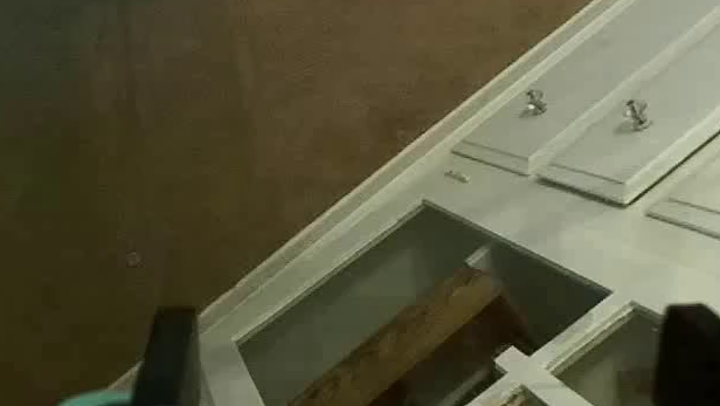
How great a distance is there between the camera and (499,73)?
1.447 metres

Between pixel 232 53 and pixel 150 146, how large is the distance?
19.3cm

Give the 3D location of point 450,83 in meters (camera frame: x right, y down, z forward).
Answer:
(0.144, -0.194, 1.429)

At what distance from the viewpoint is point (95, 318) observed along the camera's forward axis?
53.15 inches

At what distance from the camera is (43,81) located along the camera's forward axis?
1251 mm

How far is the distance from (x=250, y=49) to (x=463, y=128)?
1.175 ft

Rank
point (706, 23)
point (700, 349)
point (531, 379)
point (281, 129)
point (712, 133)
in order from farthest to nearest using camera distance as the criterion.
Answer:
point (281, 129)
point (706, 23)
point (712, 133)
point (531, 379)
point (700, 349)

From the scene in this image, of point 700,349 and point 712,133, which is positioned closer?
point 700,349

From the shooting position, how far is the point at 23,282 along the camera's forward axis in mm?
1307

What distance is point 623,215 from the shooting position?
3.037 ft

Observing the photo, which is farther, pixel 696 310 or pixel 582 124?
pixel 582 124

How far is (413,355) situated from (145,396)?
0.867 meters

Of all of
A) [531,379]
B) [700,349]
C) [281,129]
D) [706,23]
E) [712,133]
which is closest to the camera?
[700,349]

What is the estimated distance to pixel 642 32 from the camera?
1.236 m

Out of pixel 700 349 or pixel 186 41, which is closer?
pixel 700 349

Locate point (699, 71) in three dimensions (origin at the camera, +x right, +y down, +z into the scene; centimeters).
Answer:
(38.2, -14.8, 102.8)

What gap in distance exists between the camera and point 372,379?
974 mm

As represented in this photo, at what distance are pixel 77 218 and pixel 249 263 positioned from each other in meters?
0.284

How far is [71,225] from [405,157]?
0.540m

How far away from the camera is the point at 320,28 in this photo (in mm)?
1351

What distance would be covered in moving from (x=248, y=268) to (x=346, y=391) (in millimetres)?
467

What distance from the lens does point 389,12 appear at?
54.15 inches

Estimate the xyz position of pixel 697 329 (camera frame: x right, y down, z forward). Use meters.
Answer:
(0.057, 0.022, 0.152)
